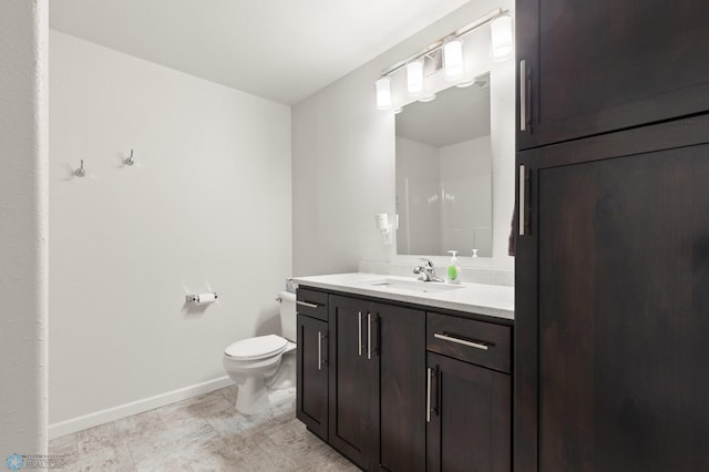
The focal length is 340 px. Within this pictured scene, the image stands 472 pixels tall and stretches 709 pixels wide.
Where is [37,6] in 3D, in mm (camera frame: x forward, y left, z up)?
(394, 373, 270)

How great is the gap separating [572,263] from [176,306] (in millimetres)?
2626

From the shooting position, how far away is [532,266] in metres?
1.03

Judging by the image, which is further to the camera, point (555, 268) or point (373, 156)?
point (373, 156)

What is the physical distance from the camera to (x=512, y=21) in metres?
1.65

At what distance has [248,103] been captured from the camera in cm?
299

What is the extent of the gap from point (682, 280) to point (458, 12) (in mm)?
1795

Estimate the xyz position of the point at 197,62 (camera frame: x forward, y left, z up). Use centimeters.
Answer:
(248, 116, 128)

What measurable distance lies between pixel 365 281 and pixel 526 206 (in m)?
1.17

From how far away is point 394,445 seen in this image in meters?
1.48

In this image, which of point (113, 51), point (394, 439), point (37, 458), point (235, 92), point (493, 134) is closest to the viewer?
point (37, 458)

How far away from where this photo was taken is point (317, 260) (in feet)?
9.75

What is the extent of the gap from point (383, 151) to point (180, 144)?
1585mm

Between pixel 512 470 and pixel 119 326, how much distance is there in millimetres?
2496

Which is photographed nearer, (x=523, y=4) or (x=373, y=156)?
(x=523, y=4)

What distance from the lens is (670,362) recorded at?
79 centimetres

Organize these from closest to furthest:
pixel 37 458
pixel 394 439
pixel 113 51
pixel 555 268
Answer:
pixel 37 458 < pixel 555 268 < pixel 394 439 < pixel 113 51

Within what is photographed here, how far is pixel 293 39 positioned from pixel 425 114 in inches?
40.0

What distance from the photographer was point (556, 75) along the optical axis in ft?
3.16

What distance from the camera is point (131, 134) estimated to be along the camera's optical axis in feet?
7.84

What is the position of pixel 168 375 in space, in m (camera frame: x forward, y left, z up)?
(2.54, 1.41, -1.05)

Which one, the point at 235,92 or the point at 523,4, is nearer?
the point at 523,4

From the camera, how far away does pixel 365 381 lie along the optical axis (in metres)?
1.63
